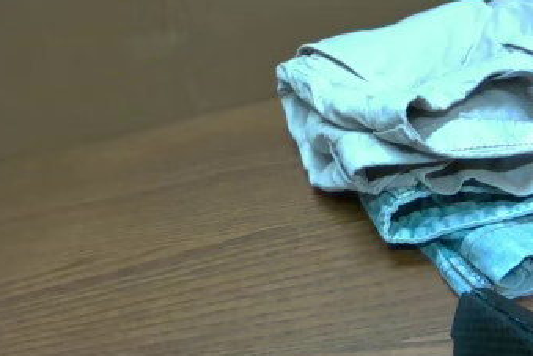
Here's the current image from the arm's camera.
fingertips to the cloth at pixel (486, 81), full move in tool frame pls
right: 177 mm; down: 40 mm; forward: 245 mm
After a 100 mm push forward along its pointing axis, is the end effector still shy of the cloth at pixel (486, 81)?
yes
